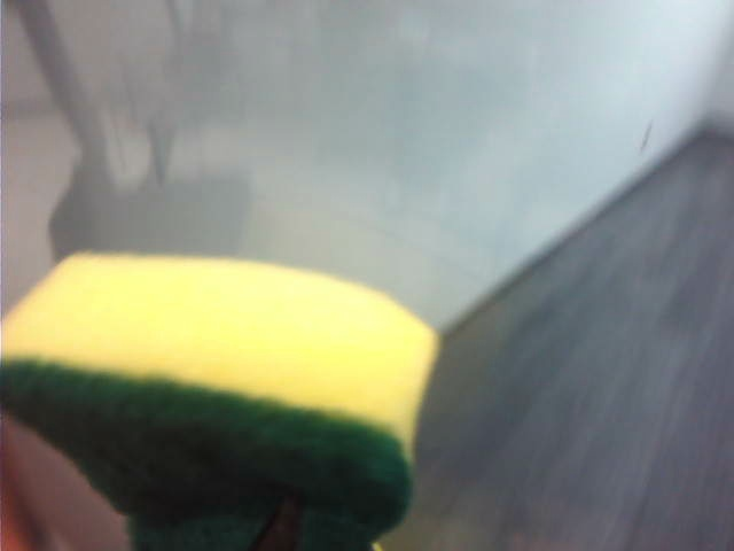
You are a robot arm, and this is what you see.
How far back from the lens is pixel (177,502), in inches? approx. 3.9 inches
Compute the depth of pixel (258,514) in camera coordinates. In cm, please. approx. 9.4 centimeters
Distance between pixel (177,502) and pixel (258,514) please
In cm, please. approx. 1.8 centimeters
